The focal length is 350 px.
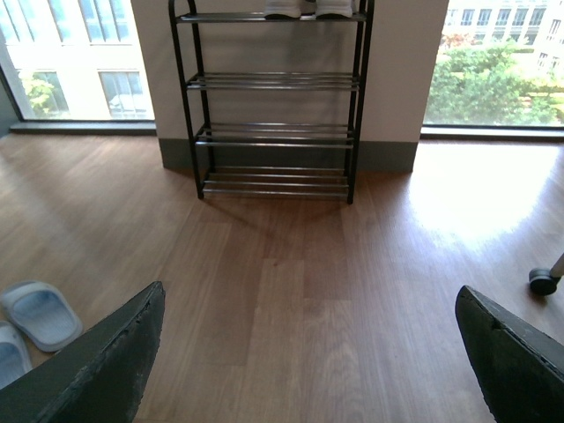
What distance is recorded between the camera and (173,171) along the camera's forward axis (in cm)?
130.6

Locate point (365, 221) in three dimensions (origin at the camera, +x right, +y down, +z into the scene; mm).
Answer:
(245, 17, 1036)

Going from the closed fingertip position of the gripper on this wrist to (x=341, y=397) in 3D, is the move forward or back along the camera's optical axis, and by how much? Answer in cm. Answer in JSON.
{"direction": "forward", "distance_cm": 49.6}

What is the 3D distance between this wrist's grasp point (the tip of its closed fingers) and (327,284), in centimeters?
73.6

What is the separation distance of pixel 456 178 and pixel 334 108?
506mm

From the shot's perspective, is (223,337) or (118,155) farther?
(118,155)

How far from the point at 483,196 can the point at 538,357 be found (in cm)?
123.9

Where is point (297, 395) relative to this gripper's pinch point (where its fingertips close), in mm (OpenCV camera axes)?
(18, 287, 502)

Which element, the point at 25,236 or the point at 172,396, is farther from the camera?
the point at 25,236

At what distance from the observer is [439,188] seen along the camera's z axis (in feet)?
3.914

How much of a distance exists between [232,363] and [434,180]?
95.1cm

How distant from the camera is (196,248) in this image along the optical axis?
3.046ft

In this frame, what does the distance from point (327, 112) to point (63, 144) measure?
118.2 centimetres

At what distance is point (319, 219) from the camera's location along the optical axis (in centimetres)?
104.6

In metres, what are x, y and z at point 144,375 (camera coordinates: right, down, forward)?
(-0.034, 0.040, 0.086)

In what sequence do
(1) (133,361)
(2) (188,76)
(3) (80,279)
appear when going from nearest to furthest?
(1) (133,361) < (3) (80,279) < (2) (188,76)

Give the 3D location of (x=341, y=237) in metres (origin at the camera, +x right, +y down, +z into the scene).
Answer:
(0.163, 0.060, 0.969)

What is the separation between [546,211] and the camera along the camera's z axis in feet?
3.513

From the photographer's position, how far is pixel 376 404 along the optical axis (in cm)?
58.5

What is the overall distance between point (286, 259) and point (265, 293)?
0.127 meters

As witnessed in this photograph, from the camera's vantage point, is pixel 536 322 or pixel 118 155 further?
pixel 118 155

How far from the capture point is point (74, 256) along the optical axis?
906 millimetres

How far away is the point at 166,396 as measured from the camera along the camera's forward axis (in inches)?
23.86

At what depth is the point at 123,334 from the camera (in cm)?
7.6

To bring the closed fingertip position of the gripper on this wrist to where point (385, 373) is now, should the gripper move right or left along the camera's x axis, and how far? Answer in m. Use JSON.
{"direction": "right", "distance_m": 0.180}

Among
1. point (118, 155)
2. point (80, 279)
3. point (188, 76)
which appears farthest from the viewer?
point (118, 155)

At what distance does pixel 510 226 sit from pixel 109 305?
3.543 feet
